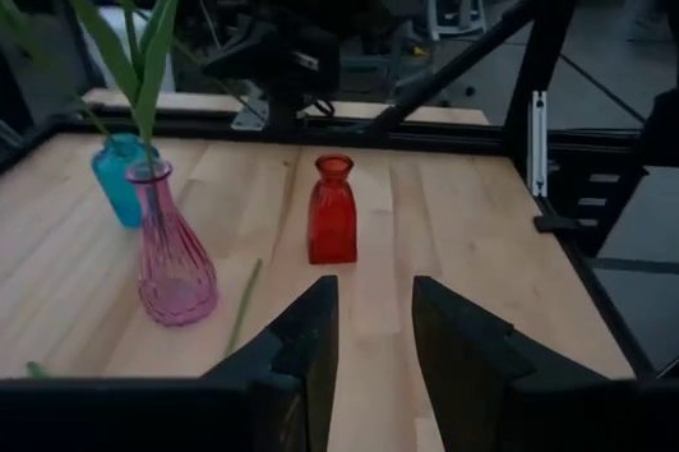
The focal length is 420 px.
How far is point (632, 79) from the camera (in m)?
3.665
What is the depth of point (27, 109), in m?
2.213
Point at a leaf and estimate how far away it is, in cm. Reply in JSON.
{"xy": [97, 26], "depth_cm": 20.9}
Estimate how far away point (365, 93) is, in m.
2.932
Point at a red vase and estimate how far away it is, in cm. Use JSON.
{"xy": [332, 208], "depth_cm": 41.4}
